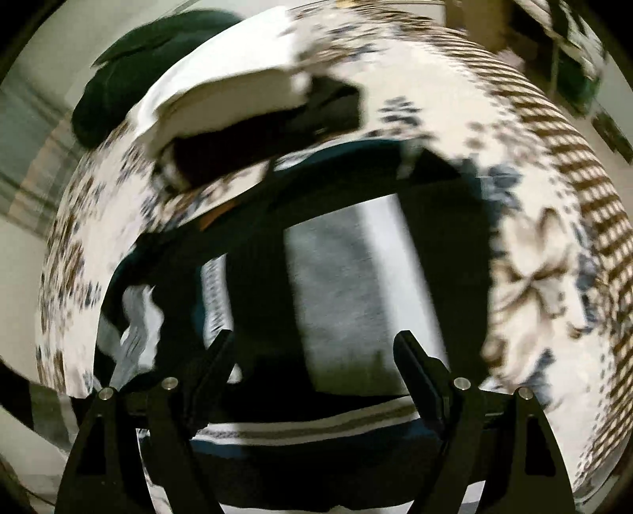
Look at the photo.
**How far back from the lens is point (179, 300)? (in inches) Answer in a sentence.**
The estimated depth of point (179, 300) from the camera is 9.8 inches.

**Tell me the distance from the viewpoint to point (436, 317). (in inches) Tell me briefly.**
Point (436, 317) lies at roughly 6.8 inches from the camera.

**Does point (310, 304) appear closer to the camera than point (238, 237) in this picture?**
Yes

**Camera distance of point (321, 322)? (in inches) Tell me briefly.**
Point (321, 322) is at a depth of 7.8 inches.

**Can you measure point (310, 304) to point (321, 322)? (in inches) Answer in a sentence.**
The real-world distance between point (310, 304) and point (321, 322) is approximately 0.7 inches.

**Estimate how far from the lens point (383, 267) is. (in inches) Tell me briefly.**
The photo places point (383, 267) at a depth of 7.8 inches.

**How far into the scene is point (512, 240), counting from the camera? (in inches) Answer in a sentence.**
Seen from the camera, point (512, 240) lies at a depth of 7.1 inches.

